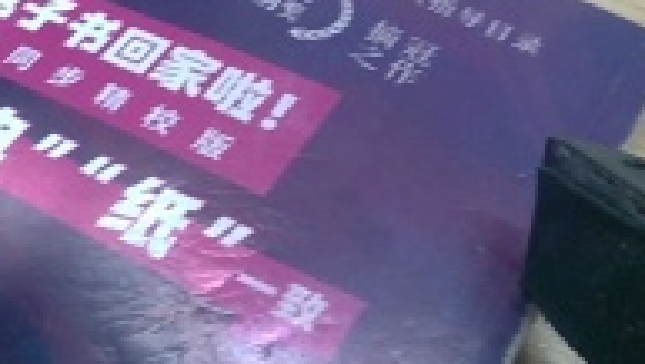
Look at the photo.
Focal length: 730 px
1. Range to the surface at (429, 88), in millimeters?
125 mm.
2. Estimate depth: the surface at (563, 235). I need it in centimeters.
8.9 cm.
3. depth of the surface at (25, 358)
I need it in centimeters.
9.8 cm.
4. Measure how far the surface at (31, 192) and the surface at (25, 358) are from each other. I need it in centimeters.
2.7 cm.
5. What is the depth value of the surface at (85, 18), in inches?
5.0 in.
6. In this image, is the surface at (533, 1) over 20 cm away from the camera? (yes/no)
No.
